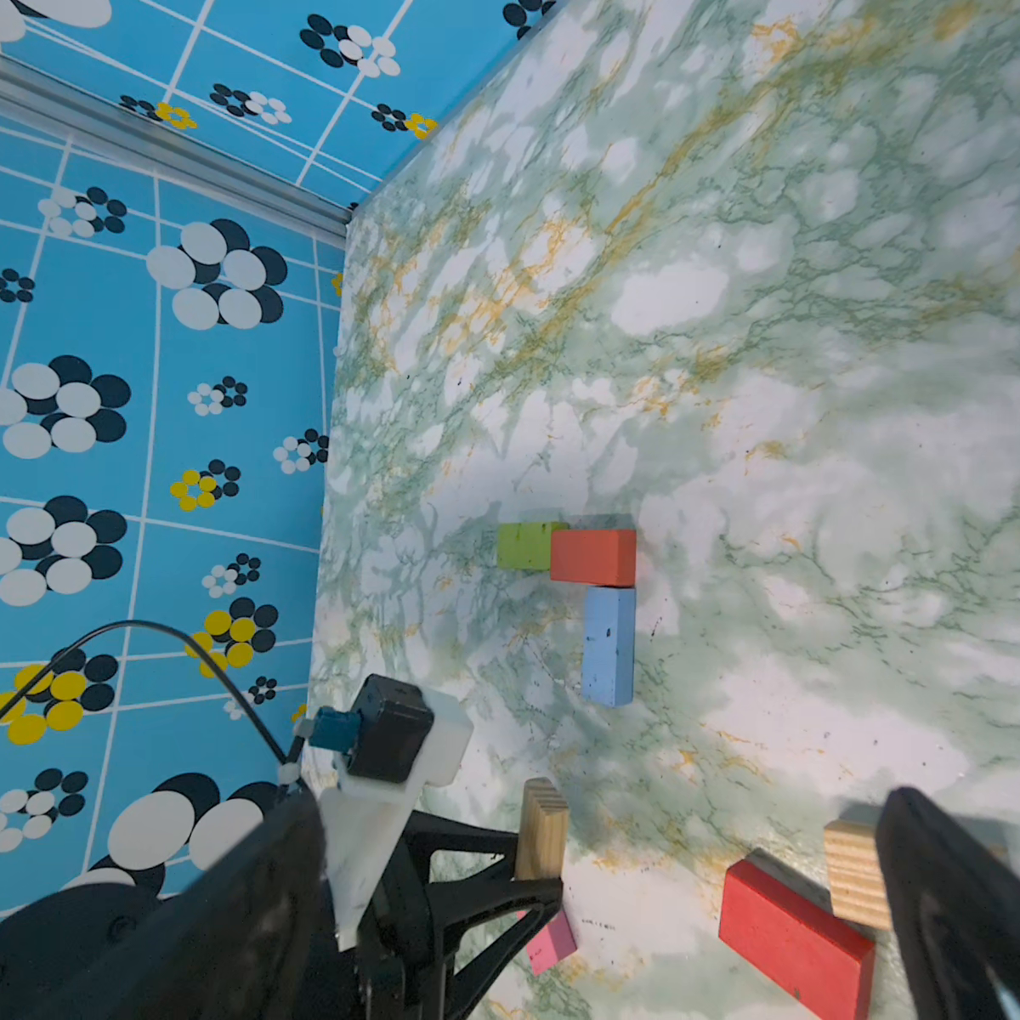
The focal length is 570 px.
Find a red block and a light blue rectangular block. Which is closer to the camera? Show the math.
Red block: pixel (812, 954), depth ≈ 21.6 cm
Light blue rectangular block: pixel (608, 614), depth ≈ 30.9 cm
Compare the depths: 21.6 < 30.9
Closer to the camera: red block
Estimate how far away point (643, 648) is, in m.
0.306
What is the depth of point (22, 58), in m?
0.556
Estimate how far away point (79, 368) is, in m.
0.604
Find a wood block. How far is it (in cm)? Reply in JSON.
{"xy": [546, 816], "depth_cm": 28.7}
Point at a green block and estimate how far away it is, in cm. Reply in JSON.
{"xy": [523, 540], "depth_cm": 36.5}
